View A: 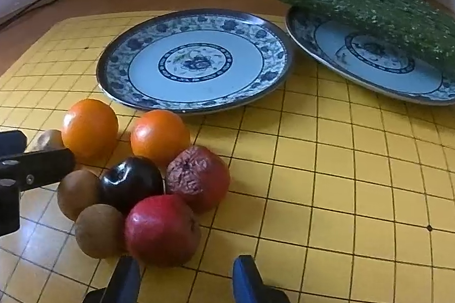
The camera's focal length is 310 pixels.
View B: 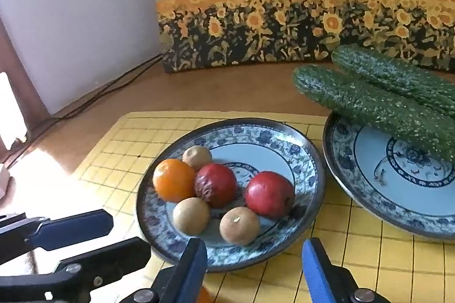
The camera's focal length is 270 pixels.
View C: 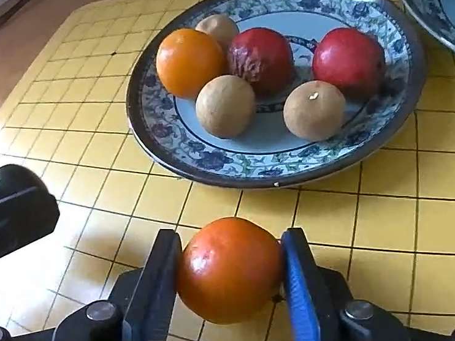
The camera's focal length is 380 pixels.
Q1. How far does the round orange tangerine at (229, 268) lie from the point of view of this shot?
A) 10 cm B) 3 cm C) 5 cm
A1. A

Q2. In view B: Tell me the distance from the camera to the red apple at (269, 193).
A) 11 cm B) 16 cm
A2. B

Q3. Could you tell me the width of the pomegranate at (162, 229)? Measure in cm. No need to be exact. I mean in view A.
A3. 3 cm

